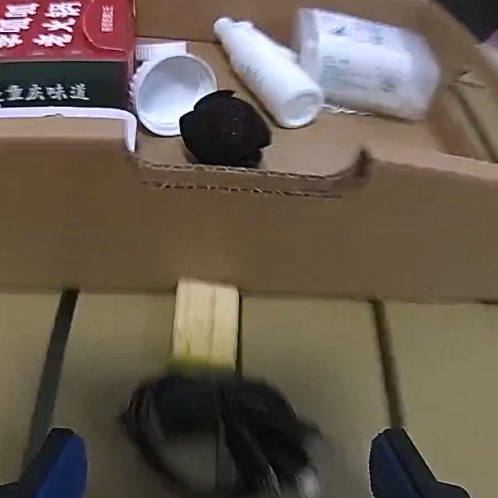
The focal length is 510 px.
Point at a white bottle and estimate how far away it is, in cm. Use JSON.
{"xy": [269, 68], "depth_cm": 24.5}
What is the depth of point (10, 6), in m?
0.233
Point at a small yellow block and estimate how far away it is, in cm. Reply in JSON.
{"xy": [205, 328], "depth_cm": 16.4}
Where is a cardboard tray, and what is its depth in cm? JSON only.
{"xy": [356, 205], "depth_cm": 15.2}
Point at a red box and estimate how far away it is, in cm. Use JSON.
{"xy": [9, 46], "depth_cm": 20.6}
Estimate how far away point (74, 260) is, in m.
0.161
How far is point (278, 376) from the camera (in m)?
0.171
